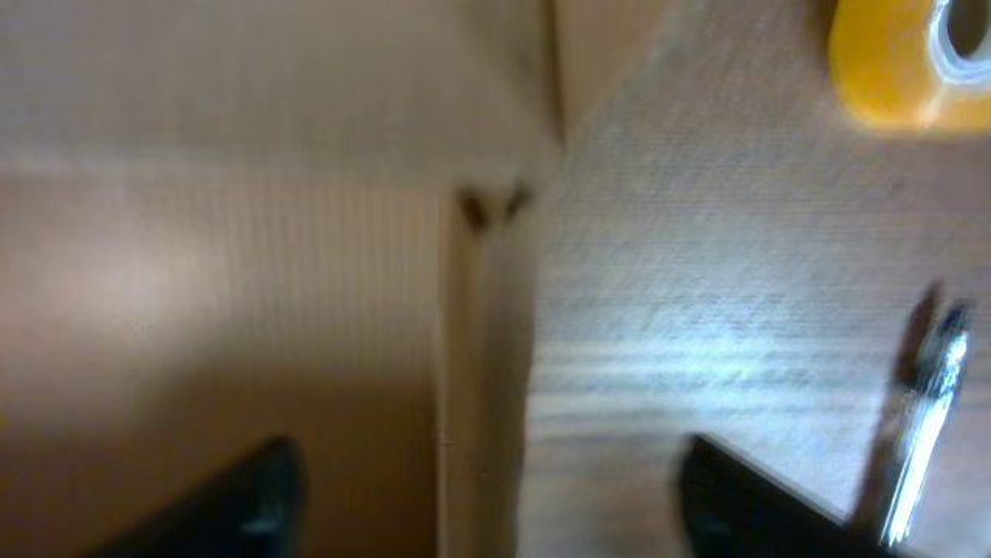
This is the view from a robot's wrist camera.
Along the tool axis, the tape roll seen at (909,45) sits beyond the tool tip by 0.060 meters.
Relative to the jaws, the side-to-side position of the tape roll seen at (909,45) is 0.098 meters to the right.
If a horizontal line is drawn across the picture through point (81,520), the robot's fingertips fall above it.
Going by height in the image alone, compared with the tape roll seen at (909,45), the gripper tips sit lower.
